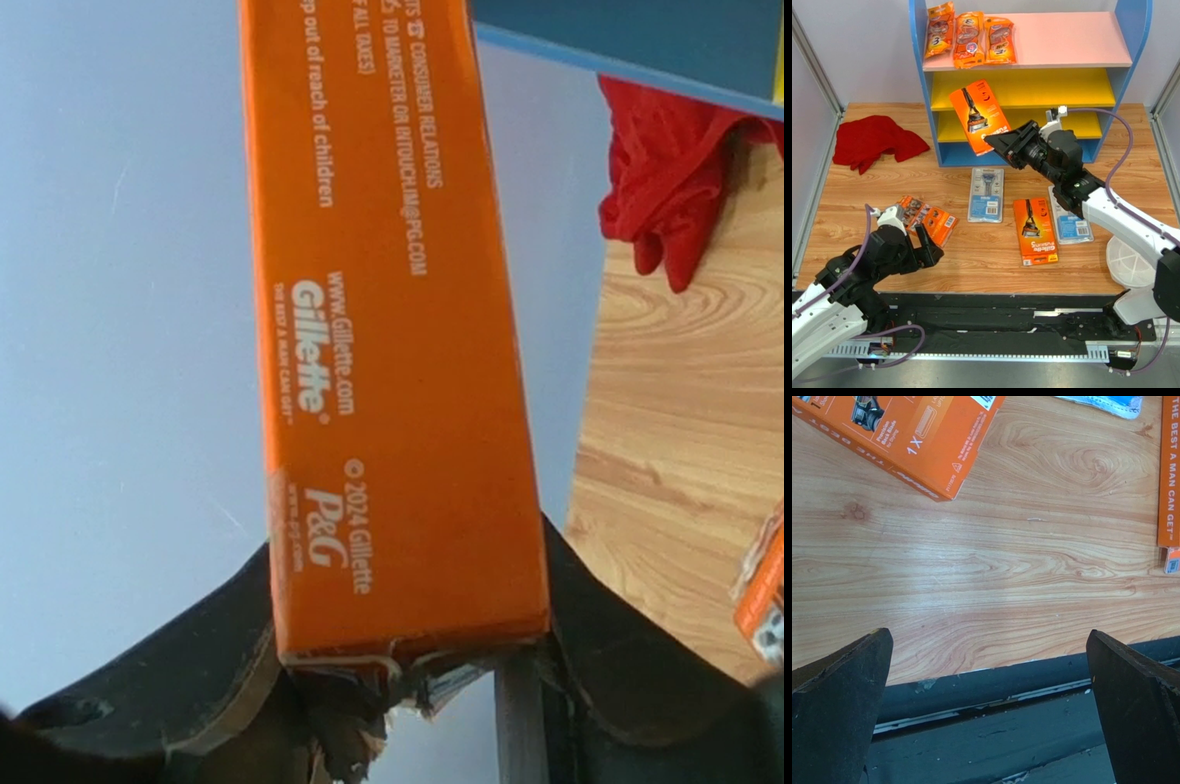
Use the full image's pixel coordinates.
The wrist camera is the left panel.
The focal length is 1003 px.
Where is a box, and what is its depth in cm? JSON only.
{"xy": [380, 245], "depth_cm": 10.0}
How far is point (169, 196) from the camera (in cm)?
69.8
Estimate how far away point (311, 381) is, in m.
0.10
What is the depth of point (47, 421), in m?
0.69
